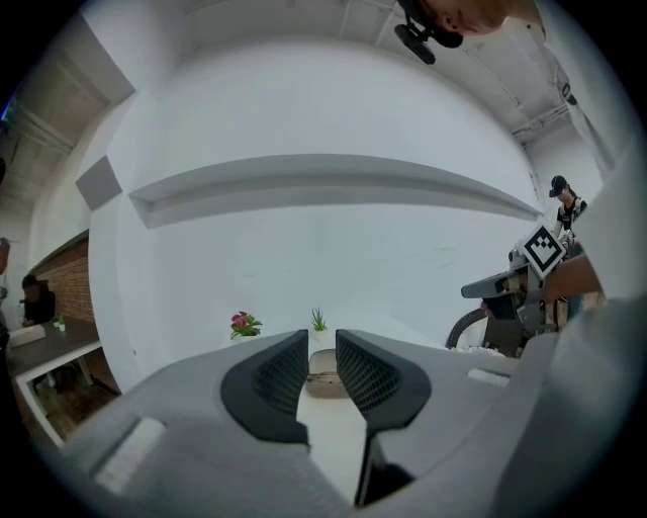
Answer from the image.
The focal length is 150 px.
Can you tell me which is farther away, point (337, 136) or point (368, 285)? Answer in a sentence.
My answer is point (368, 285).
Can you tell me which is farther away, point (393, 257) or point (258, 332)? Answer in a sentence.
My answer is point (393, 257).
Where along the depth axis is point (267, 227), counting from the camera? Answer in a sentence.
Its depth is about 65.3 cm.
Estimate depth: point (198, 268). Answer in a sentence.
Its depth is about 59.4 cm.
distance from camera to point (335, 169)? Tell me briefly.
Looks like 66.2 cm.
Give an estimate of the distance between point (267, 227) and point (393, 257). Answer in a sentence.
My estimate is 63.3 cm.
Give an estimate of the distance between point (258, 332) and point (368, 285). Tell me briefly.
roughly 52.7 cm
